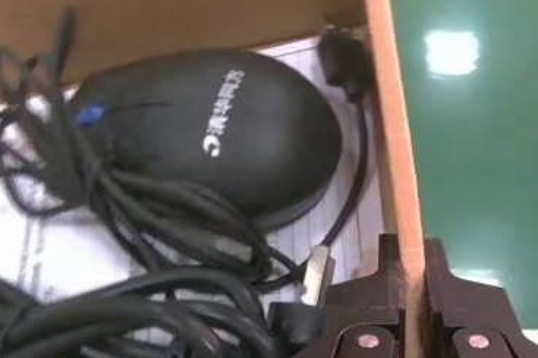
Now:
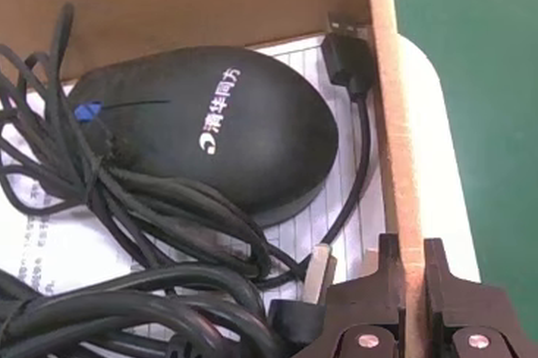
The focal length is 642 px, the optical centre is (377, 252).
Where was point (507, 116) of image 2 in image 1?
out of view
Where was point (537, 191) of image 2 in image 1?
out of view
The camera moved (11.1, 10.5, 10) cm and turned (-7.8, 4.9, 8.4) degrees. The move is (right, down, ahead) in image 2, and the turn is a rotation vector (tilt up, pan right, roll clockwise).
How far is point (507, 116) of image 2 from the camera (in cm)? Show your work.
In image 1: out of view, so can't triangulate
Depth ≈ 112.9 cm
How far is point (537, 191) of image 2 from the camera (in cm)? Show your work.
In image 1: out of view, so can't triangulate
Depth ≈ 108.1 cm
